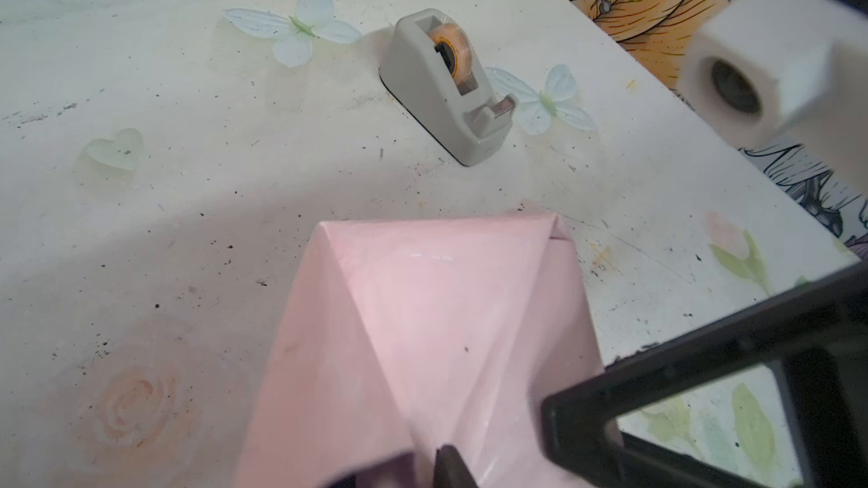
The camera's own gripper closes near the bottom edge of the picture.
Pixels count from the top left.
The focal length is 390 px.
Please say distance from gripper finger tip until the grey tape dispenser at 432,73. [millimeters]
278 millimeters
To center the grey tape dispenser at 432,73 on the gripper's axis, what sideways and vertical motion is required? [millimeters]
right by 46 millimeters; up by 65 millimeters
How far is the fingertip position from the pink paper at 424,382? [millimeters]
24 millimeters
